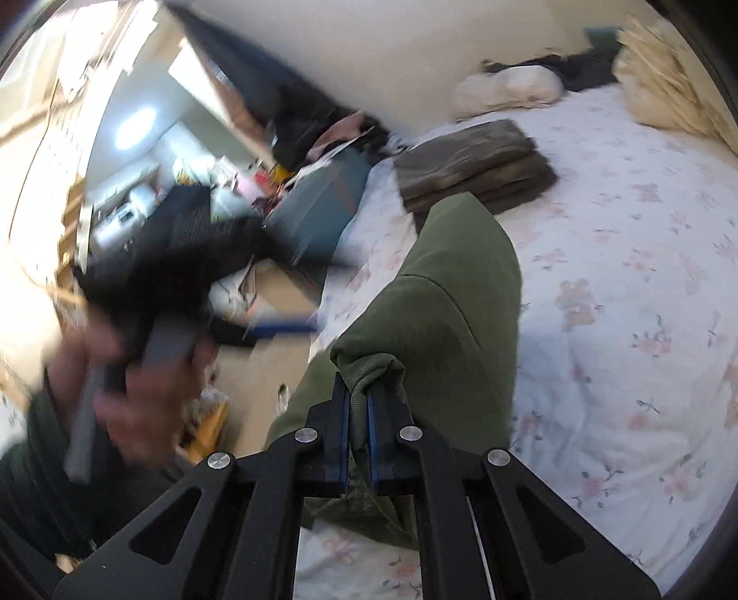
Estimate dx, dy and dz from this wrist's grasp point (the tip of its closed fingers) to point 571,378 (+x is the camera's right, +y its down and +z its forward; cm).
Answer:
(20.9, 3.4, 8.6)

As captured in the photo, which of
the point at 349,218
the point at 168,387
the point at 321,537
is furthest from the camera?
the point at 349,218

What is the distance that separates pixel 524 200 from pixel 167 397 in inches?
20.60

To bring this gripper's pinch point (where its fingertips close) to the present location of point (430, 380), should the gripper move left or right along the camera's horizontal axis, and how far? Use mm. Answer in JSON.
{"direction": "right", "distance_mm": 33}

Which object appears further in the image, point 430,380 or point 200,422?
point 200,422

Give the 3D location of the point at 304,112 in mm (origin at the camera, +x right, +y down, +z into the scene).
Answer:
(-250, -903, 1075)

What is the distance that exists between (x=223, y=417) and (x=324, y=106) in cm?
167.7

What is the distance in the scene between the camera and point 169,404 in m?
0.117

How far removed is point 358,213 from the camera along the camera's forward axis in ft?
2.829

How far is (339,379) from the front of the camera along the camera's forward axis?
0.105 m

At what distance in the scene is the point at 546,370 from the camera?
0.792ft

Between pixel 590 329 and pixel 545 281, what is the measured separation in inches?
3.92

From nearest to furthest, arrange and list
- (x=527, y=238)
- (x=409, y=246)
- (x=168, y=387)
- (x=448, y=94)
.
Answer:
(x=168, y=387) < (x=527, y=238) < (x=409, y=246) < (x=448, y=94)

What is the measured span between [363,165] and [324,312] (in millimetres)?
863

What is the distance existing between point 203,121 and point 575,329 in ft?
11.015

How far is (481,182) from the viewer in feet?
1.323

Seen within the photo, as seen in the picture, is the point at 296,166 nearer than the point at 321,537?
No

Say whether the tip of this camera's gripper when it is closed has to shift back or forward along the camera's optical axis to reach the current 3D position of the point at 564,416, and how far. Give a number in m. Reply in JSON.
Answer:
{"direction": "forward", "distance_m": 0.068}

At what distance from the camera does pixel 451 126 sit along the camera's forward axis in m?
1.048

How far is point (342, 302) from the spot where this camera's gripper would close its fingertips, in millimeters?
440

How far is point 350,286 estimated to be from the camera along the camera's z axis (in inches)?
23.08

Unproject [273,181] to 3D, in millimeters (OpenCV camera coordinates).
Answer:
(-406, -598, 1217)

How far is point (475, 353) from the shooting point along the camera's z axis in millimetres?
142

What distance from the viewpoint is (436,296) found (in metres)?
0.136

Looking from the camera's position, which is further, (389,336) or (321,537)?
(321,537)

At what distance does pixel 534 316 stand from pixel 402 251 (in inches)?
12.17

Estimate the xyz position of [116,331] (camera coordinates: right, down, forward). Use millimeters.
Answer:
(-103, 10, 88)
